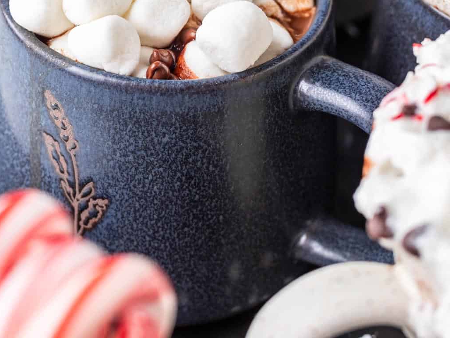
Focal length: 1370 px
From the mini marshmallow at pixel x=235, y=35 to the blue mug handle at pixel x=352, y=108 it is thirty-two millimetres.
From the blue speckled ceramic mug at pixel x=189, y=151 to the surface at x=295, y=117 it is twenty-nine millimetres.
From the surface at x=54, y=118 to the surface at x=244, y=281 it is sixty-five millimetres.
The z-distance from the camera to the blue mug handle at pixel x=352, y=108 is three hundred fifteen millimetres.
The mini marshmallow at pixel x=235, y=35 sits three hundred fifteen millimetres from the camera.
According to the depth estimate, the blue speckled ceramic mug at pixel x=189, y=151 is three hundred twenty-one millimetres from the camera.
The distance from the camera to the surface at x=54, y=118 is three hundred twenty-seven millimetres.
